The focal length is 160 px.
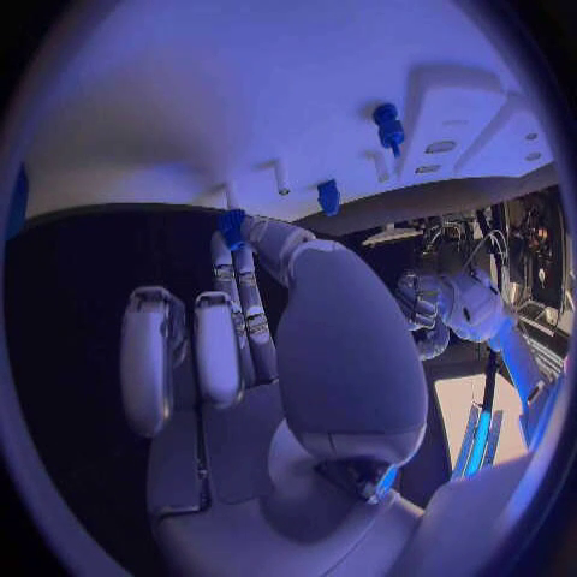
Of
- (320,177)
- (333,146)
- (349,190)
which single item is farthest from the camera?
(349,190)

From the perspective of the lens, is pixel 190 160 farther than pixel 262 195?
No

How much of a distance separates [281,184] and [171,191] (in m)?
0.079

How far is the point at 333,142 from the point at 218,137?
68mm

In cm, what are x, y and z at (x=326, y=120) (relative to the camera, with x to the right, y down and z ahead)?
(2.2, -7.0, 6.5)

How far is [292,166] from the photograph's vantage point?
106mm

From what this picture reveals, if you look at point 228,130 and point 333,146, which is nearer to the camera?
point 228,130

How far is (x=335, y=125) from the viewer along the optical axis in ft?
0.224

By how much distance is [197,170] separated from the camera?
81 mm

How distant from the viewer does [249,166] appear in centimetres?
9.4

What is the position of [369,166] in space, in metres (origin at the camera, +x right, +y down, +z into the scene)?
(0.075, -0.085, 0.114)

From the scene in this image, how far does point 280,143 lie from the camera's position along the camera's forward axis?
7.9 centimetres

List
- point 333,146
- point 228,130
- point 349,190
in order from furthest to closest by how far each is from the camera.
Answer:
point 349,190
point 333,146
point 228,130

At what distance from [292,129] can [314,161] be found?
3.9 centimetres

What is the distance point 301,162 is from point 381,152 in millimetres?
62

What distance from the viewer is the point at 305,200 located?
179mm

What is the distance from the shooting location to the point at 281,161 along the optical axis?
0.095 metres

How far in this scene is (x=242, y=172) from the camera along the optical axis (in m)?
0.099

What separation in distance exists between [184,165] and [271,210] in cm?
12.9

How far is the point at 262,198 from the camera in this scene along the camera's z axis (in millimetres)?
153

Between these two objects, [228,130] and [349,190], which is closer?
[228,130]

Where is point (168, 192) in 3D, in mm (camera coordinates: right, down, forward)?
(-82, -54, 90)

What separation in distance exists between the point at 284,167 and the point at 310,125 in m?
0.032
